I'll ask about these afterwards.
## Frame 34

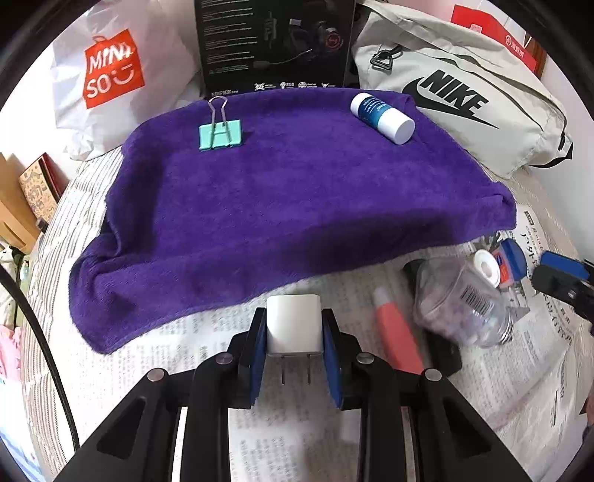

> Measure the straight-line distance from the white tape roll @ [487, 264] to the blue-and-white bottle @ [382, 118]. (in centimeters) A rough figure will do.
Just about 18 cm.
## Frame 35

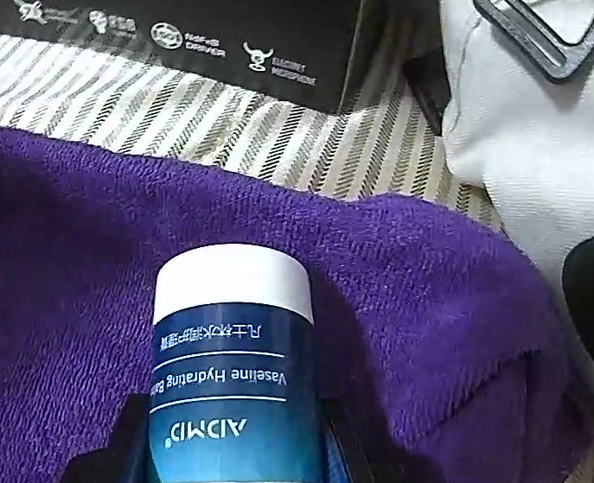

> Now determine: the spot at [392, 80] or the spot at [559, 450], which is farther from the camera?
Looks like the spot at [392, 80].
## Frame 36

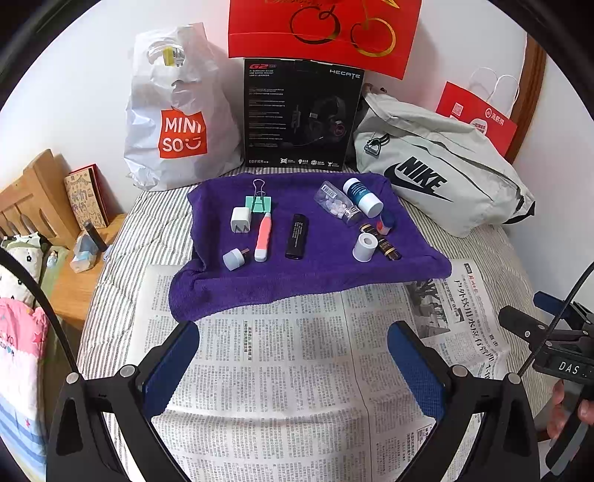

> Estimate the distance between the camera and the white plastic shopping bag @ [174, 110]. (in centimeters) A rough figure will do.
26 cm or so.
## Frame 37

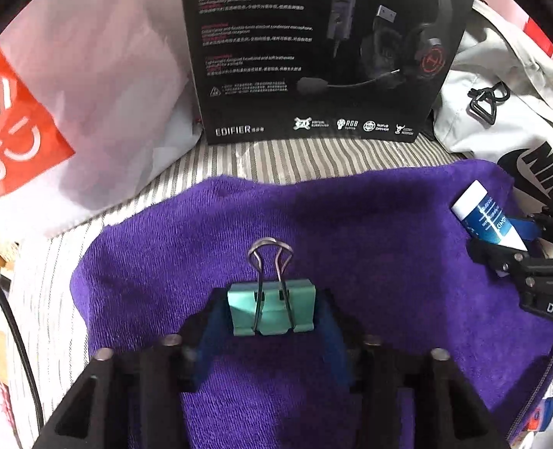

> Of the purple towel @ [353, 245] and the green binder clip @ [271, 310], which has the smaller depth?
The green binder clip, I think.
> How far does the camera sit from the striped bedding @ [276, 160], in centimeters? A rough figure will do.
18 cm, roughly.
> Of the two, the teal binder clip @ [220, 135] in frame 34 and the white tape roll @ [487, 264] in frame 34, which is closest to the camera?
The closer one is the white tape roll.
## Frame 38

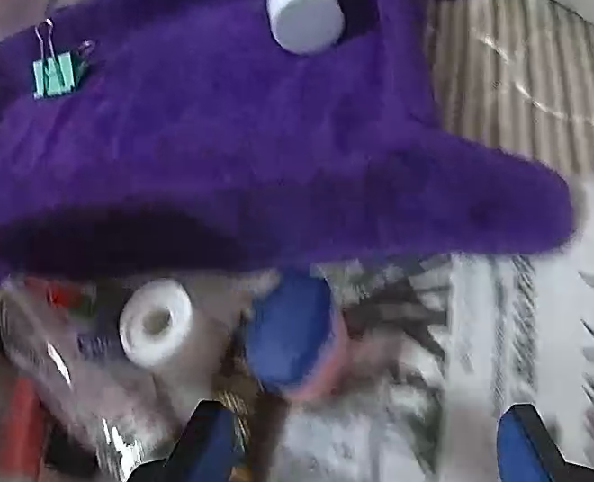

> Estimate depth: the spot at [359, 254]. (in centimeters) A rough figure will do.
Close to 19 cm.
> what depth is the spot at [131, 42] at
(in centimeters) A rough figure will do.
Depth: 35 cm.
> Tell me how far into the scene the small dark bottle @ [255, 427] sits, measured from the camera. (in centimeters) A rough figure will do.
17 cm.
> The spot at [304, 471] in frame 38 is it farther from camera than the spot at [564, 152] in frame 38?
Nope
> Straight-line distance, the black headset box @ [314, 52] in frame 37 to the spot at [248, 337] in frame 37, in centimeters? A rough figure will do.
About 18 cm, straight-line.
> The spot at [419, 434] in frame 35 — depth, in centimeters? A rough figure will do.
Close to 11 cm.
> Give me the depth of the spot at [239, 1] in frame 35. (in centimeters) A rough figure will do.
Close to 15 cm.
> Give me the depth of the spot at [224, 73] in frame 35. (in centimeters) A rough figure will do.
Depth: 18 cm.
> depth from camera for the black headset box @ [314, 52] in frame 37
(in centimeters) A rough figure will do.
Approximately 13 cm.
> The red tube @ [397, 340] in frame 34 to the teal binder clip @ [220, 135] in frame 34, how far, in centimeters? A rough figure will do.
Just about 22 cm.
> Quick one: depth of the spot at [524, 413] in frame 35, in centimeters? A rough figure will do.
Around 10 cm.
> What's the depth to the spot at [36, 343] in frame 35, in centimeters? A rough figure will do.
It's 12 cm away.
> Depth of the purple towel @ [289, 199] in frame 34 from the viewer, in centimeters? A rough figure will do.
The camera is 16 cm from the purple towel @ [289, 199] in frame 34.
